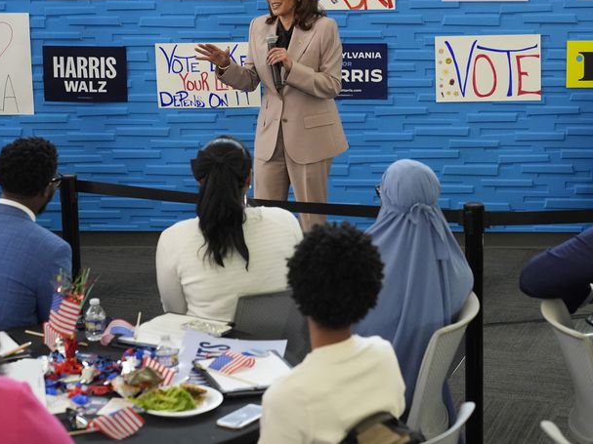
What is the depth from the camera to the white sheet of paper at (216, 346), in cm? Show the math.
Edge pixels: (179, 349), (283, 357)
True size across the view ≈ 27.7 cm
Size in the image = √((283 - 179)² + (357 - 349)²) = 104 px
Focal length ≈ 950 px
Distance = focal length × true size / size in the image = 950 × 27.7 / 104 = 253.0 cm
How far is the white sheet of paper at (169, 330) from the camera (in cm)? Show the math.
Edge pixels: (118, 339), (231, 327)
True size across the view ≈ 32.1 cm
Size in the image = √((231 - 118)² + (339 - 327)²) = 114 px
Distance = focal length × true size / size in the image = 950 × 32.1 / 114 = 267.5 cm
